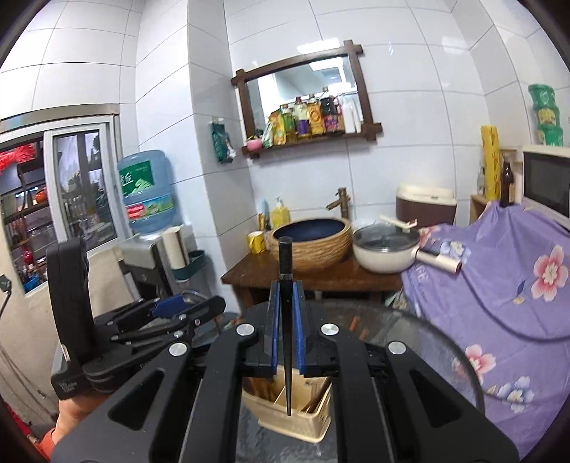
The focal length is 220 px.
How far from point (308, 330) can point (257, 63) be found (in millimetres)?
1446

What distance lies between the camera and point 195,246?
1.084m

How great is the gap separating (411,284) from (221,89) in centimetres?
134.4

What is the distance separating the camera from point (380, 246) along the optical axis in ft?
2.409

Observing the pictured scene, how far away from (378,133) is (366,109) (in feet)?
0.467

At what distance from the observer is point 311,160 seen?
1.152 metres

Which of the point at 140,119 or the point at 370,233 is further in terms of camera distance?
the point at 140,119

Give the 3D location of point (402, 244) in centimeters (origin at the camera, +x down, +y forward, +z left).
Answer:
(5.3, 70.8, -42.4)

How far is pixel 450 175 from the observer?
0.894m

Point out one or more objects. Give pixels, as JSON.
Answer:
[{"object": "black chopstick", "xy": [286, 306]}, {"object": "basket", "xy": [296, 410]}]

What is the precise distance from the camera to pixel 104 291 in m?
0.819

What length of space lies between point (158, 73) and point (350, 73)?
106.8 cm

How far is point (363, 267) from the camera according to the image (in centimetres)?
85.5

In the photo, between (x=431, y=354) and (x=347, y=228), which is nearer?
(x=431, y=354)

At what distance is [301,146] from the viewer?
1146 mm

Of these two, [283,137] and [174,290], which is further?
[283,137]

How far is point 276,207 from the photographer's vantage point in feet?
4.099

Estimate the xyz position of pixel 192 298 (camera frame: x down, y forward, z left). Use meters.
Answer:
(0.075, 0.217, 0.100)
